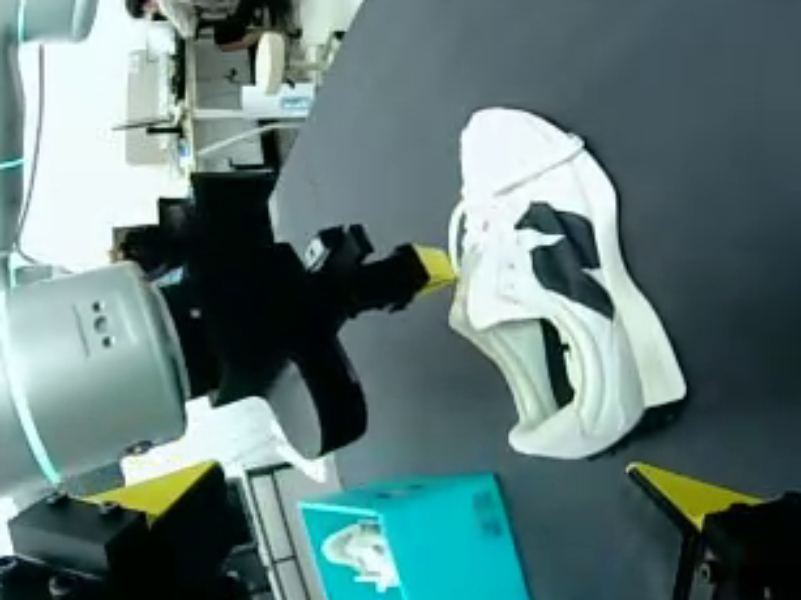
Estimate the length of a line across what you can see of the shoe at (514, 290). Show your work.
True span ≈ 12.9 cm
Endpoints: (453, 313), (619, 252)
Span in pixels = √((619 - 453)² + (313 - 252)²) = 177 px
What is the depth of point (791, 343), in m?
0.276
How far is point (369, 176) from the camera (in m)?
0.764
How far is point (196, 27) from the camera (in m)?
3.129
